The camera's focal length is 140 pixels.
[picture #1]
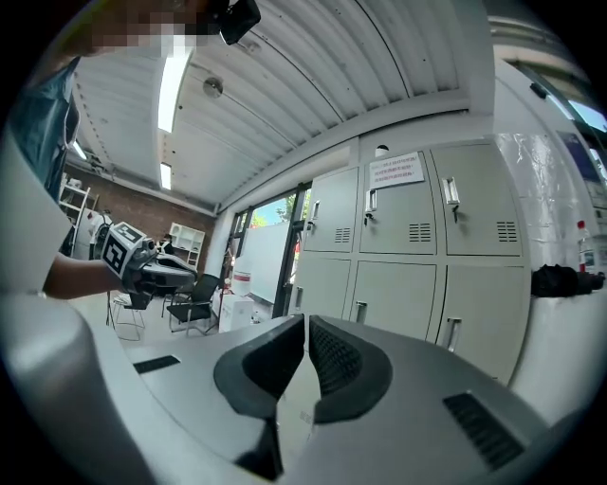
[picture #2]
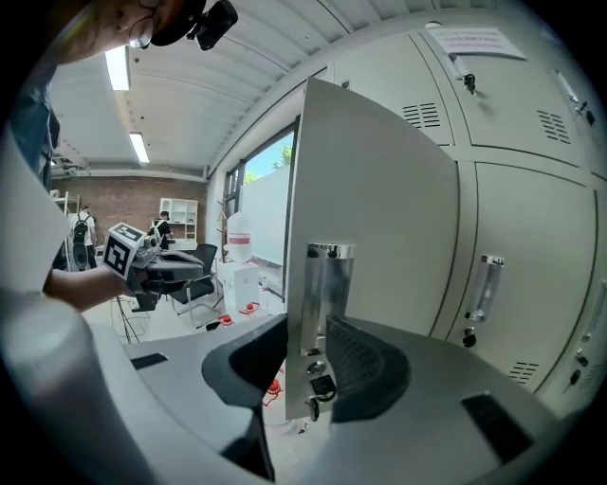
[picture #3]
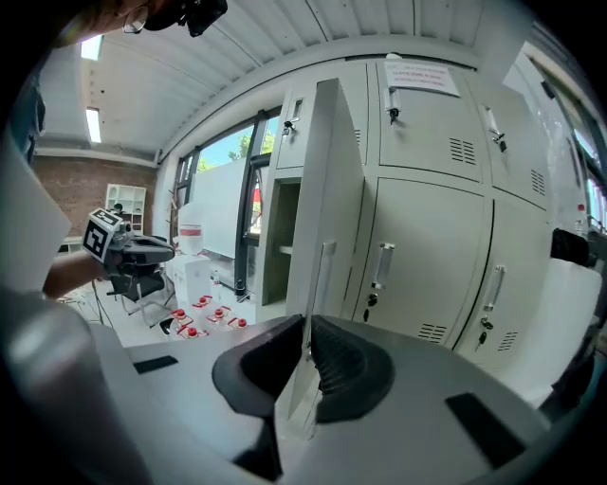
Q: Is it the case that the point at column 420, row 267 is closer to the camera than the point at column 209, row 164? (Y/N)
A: Y
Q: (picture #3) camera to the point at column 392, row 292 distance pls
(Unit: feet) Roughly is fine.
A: 1
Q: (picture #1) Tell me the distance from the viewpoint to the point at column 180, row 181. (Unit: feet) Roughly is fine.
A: 10
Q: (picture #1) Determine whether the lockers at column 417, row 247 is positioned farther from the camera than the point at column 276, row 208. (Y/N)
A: N
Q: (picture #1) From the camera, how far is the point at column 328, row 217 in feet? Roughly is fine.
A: 2
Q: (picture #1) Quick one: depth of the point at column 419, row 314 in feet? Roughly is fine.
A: 1
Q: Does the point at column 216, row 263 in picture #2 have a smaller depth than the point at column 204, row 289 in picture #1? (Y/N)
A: N
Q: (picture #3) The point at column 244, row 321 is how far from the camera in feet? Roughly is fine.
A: 3
